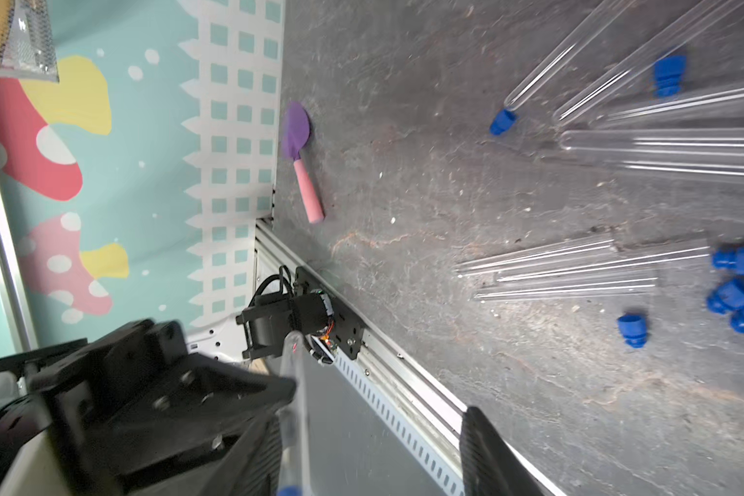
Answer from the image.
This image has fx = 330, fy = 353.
Centering the tool tip on the blue plugged stopper at [632, 326] calls for a sideways translation of 20cm to the right.
The gripper's remaining advance to be level with the blue plugged stopper at [632, 326] is 13cm.
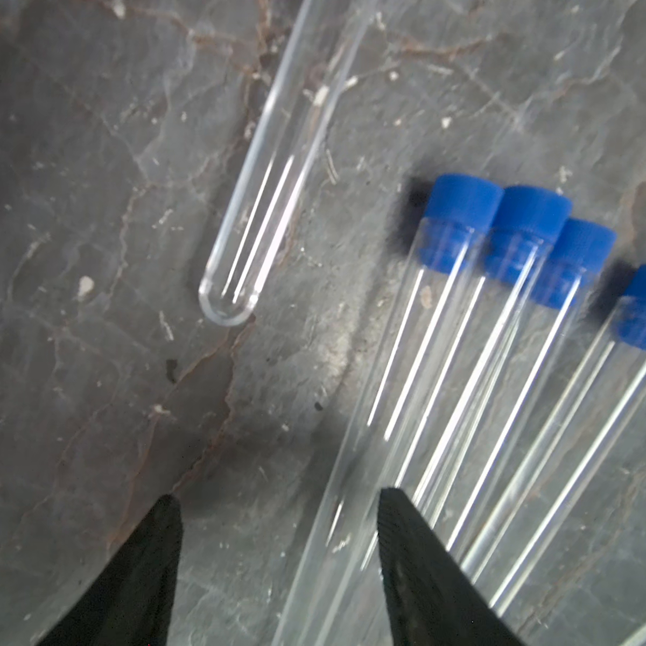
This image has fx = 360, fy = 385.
Centering the tool tip on the blue stopper at [584, 243] calls for a sideways translation of 7cm to the right.
The gripper's remaining advance to be level with the blue stopper at [584, 243] is 2cm.
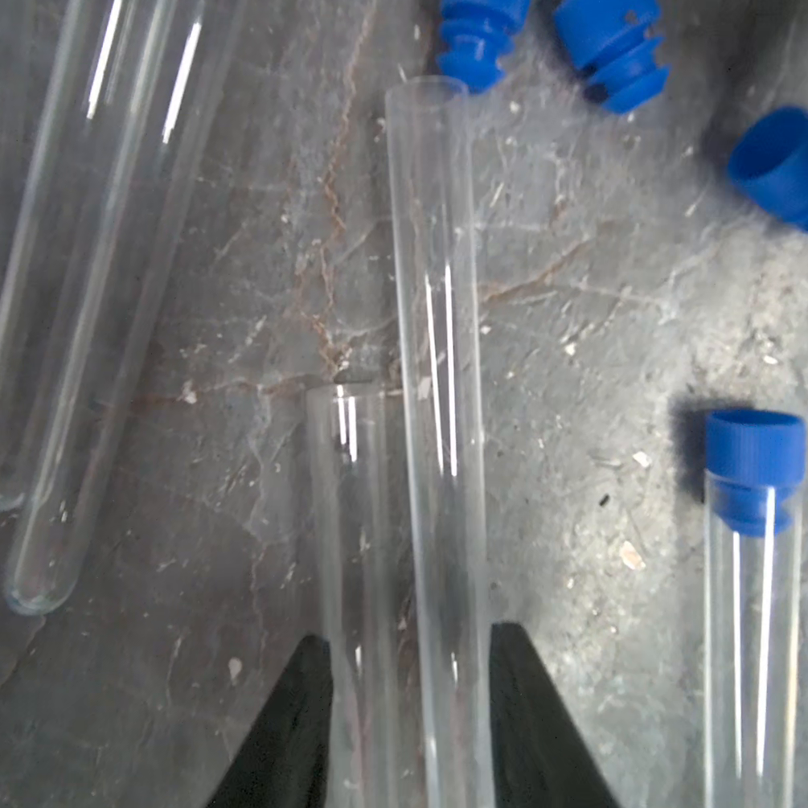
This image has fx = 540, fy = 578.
Centering the tool tip on the blue stopper at [791, 174] calls for a sideways translation of 7cm to the right.
The gripper's remaining advance to be level with the blue stopper at [791, 174] is 3cm.
